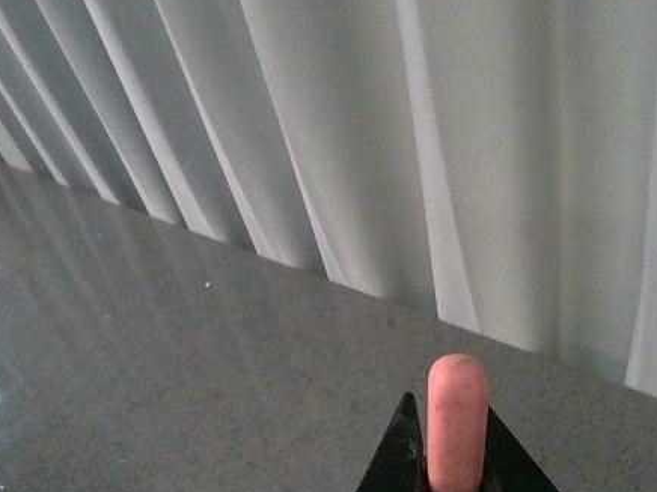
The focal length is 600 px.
* **more distant of pixel (143, 280) / pixel (544, 443):** Pixel (143, 280).
* **pixel (573, 352) to pixel (544, 443) dist:** 14 cm.
* **which farther pixel (452, 184) vs pixel (279, 411):** Pixel (279, 411).
* **pixel (305, 321) z-depth:** 67 cm.
